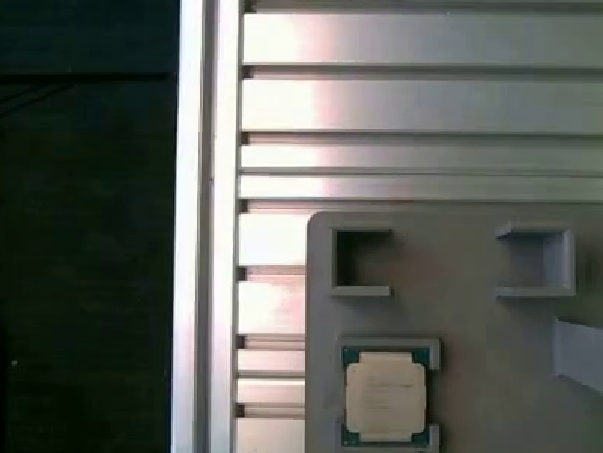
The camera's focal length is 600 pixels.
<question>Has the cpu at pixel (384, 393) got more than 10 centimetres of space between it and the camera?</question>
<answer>Yes</answer>
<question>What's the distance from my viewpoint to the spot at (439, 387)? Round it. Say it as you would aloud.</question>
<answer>Thirty-three centimetres</answer>
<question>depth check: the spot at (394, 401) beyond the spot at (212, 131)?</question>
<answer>No</answer>
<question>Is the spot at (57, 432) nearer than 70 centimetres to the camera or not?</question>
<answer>No</answer>
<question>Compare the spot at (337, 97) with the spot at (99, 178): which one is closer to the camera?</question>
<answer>The spot at (337, 97)</answer>
